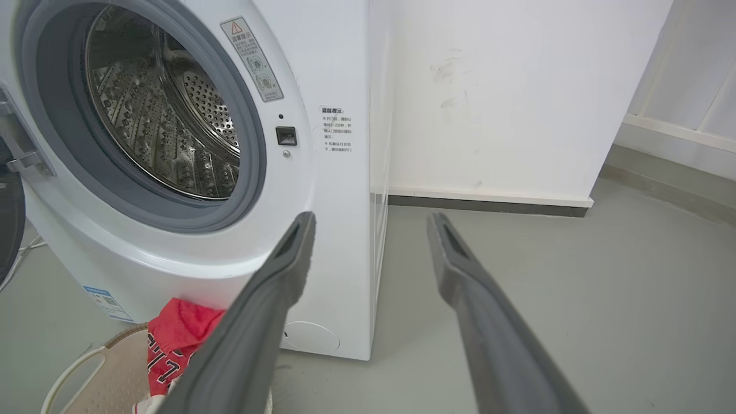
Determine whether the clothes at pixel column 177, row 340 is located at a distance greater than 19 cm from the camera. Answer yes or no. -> yes
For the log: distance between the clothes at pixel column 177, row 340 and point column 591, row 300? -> 90.4 cm
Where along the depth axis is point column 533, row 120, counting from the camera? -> 82.3 cm
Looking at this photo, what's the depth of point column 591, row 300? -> 69.0 cm
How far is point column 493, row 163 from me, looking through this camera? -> 91.7 cm
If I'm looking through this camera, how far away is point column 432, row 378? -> 55.3 cm
